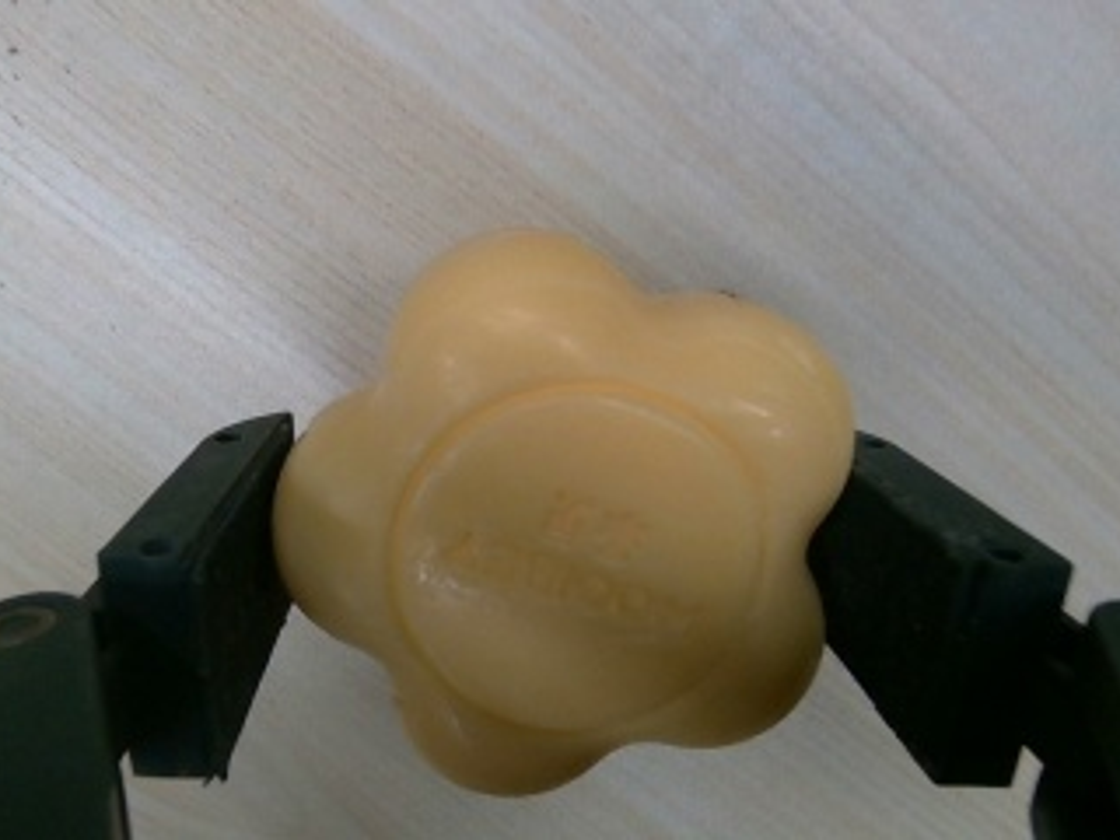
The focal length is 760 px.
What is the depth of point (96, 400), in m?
0.136
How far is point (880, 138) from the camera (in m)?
0.119
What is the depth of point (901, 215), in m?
0.122
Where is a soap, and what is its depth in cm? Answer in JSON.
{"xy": [558, 498], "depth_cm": 7.1}
